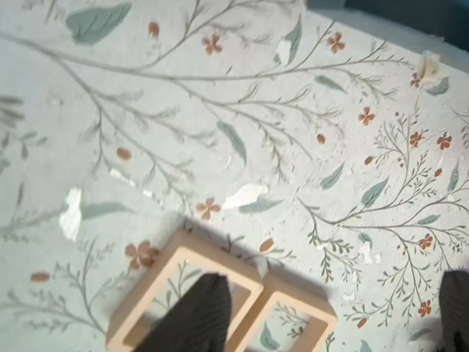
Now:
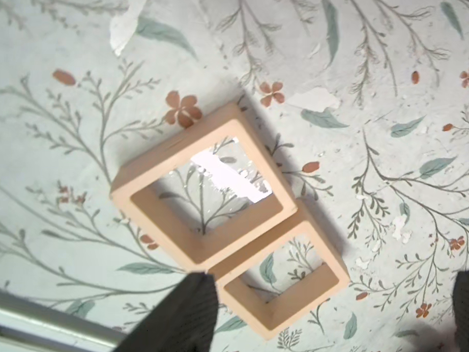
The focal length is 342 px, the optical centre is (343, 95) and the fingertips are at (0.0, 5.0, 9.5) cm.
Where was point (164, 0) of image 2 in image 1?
[94, 187]
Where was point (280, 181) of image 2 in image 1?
[239, 272]
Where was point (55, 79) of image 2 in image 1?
[33, 281]
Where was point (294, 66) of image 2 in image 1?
[217, 180]
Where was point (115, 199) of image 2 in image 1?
[112, 347]
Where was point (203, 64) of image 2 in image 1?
[143, 215]
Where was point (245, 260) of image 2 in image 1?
[239, 344]
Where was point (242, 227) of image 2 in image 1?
[226, 320]
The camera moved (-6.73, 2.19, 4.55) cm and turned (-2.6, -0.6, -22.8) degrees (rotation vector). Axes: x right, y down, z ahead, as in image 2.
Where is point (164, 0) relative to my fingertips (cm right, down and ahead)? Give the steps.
Match in image 1: (94, 187)
Lens distortion: small
With the camera's turn undone = (94, 187) rotated by (2.6, 0.6, 22.8) degrees = (88, 69)
Shift in x = 88 - 164 = -76 px
Pixels from centre = 88 - 343 = -255 px
Depth = (focal length * move right - pixels from centre * move ahead) / shift = (342 * (-6.73) - (-255) * 4.55) / (-76) = (-2301.66 - (-1160.25)) / (-76) = -1141.41 / (-76) = 15.0 cm
Right of the camera ~ -7.8 cm
Down from the camera ~ -3.9 cm
Offset = (right, down, depth) - fingertips = (-7.8, -3.9, 15.0) - (0.0, 5.0, 9.5) = (-7.8, -8.9, 5.5) cm
Would the fingertips close on that exact spot? no
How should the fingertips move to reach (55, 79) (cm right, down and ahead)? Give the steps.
Match in image 1: (33, 281)
Lens distortion: small, but non-square pixels can throw off triangulation
Depth ~ 15.2 cm
Right of the camera = (x - centre x) * depth / focal length = (55 - 343) * 15.2 / 342 = -12.8 cm
Down from the camera = (y - centre y) * depth / focal length = (79 - 95) * 15.2 / 342 = -0.7 cm
Offset = (right, down, depth) - fingertips = (-12.8, -0.7, 15.2) - (0.0, 5.0, 9.5) = (-12.8, -5.7, 5.7) cm
Would the fingertips close on that exact spot? no
